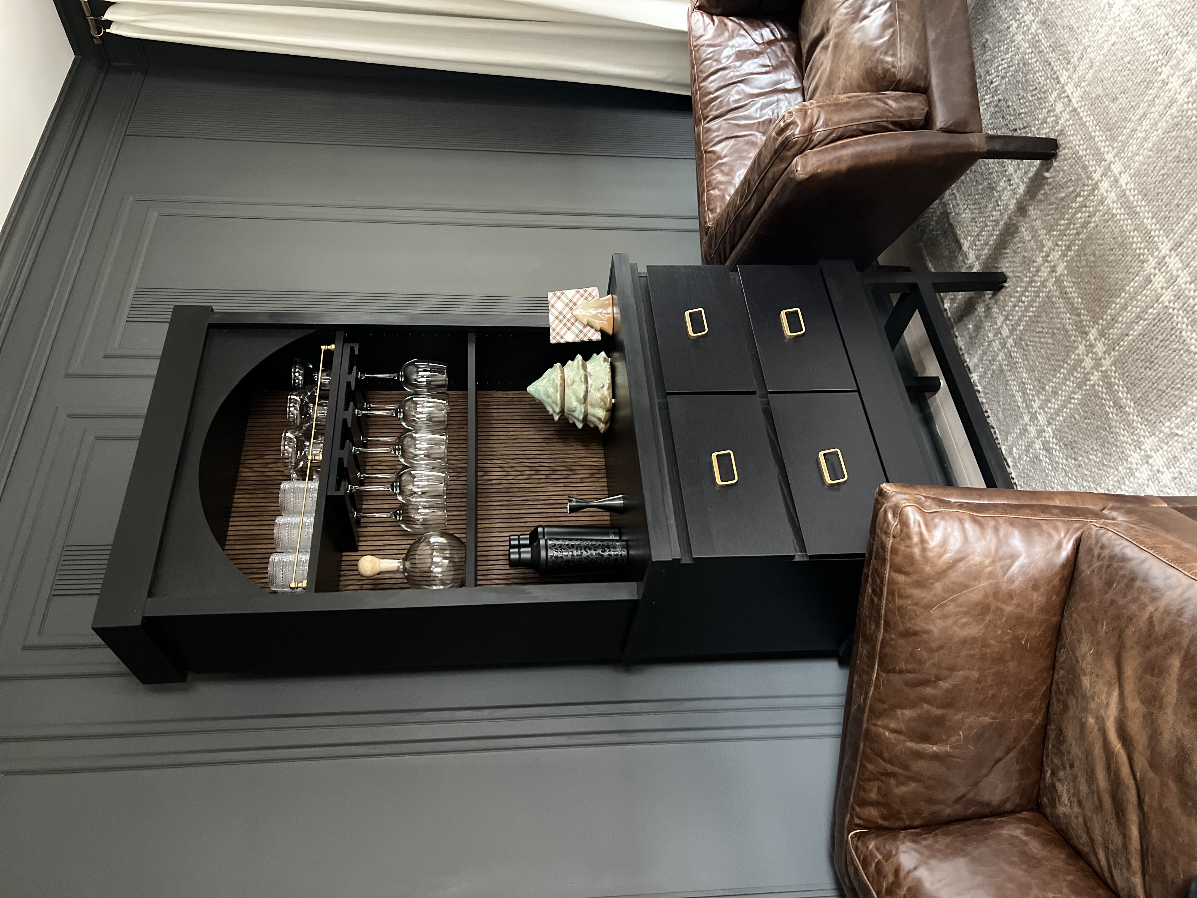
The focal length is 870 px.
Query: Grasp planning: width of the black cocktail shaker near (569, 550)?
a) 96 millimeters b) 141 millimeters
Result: a
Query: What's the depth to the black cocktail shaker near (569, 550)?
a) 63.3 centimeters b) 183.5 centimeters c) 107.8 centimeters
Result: b
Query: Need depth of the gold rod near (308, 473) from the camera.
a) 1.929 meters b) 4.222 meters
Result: a
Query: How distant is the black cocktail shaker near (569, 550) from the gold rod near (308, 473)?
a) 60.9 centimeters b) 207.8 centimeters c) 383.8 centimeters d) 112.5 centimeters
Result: a
